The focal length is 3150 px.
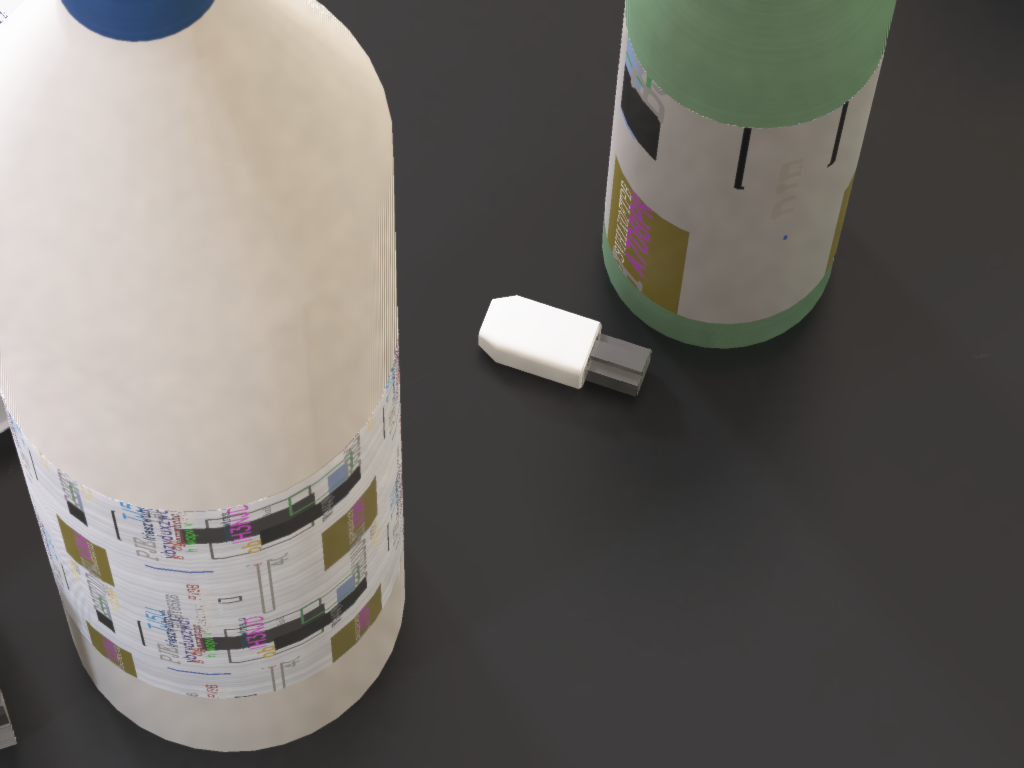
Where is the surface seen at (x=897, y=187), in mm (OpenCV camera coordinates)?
(108, -55, 878)

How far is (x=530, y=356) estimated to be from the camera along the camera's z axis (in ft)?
2.76

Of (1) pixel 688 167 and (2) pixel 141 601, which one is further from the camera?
(1) pixel 688 167

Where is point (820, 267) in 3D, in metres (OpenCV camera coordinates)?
(0.082, -0.031, 0.837)

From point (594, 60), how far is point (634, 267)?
0.08m

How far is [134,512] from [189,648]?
0.08 m

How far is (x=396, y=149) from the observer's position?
0.88 m

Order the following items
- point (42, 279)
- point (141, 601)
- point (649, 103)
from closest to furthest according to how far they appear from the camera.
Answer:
point (42, 279) → point (141, 601) → point (649, 103)

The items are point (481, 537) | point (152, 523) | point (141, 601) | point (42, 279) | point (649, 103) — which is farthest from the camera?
point (481, 537)

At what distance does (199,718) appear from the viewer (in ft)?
2.56

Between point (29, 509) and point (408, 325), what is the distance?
0.11 meters

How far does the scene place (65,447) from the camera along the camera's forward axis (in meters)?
0.65

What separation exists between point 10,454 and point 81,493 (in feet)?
0.57

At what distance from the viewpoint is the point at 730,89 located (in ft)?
2.41

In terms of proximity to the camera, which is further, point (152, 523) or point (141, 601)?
point (141, 601)

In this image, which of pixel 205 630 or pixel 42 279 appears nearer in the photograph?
pixel 42 279

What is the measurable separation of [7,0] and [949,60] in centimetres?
26.6

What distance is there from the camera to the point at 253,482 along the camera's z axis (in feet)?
2.15

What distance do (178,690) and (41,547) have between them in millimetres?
81

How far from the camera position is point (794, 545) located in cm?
83.0

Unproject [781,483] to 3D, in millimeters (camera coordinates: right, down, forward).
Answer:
(72, 26, 838)

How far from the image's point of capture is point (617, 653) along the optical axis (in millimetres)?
816

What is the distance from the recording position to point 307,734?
80.4cm
